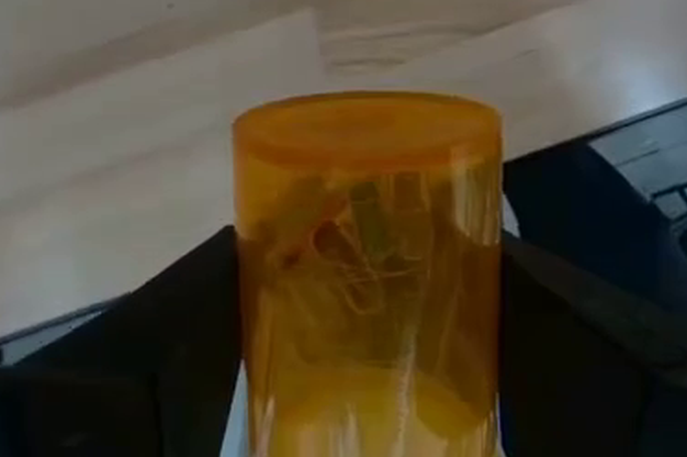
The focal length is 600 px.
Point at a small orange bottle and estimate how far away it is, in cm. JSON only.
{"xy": [366, 166], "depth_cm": 7.6}
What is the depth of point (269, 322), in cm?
8.6
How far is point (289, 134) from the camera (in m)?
0.08
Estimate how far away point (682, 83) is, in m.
0.33
